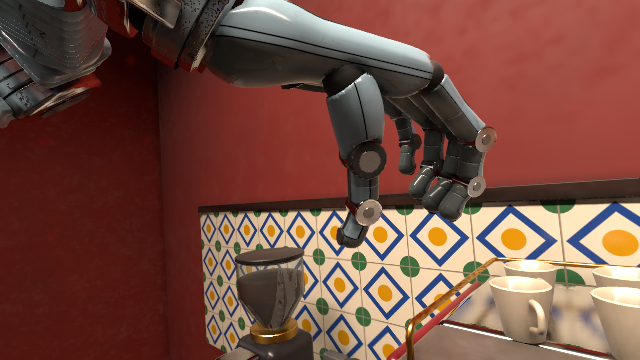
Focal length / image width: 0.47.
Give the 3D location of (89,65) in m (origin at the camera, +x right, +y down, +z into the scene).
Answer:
(-0.224, -0.111, 0.300)

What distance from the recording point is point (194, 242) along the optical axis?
59.63 inches

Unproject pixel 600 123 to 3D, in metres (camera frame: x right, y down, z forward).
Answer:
(0.475, -0.096, 0.522)

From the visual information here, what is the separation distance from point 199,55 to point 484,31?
0.68 meters

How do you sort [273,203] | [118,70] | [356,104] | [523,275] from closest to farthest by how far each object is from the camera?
[356,104] → [523,275] → [273,203] → [118,70]

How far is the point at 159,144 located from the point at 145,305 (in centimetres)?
88.8

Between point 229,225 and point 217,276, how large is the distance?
256 millimetres

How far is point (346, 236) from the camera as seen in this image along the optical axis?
7.83 inches

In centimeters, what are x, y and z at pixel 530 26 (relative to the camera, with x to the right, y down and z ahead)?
(40.0, -29.2, 58.7)

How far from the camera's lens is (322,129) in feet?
3.10

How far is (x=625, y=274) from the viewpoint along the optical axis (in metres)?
0.39

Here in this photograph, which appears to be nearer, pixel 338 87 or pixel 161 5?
pixel 161 5

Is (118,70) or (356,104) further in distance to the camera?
(118,70)

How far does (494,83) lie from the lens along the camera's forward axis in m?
0.63

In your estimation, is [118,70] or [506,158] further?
[118,70]

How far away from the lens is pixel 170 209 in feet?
5.58

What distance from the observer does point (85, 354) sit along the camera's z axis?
1454 millimetres

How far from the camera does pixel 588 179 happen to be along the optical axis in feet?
1.75

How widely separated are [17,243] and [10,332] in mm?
363

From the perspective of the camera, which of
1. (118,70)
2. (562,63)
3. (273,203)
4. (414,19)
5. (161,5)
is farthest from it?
(118,70)

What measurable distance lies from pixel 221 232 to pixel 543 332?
1.21 metres

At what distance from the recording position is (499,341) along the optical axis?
0.34 metres

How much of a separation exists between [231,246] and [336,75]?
4.022 feet
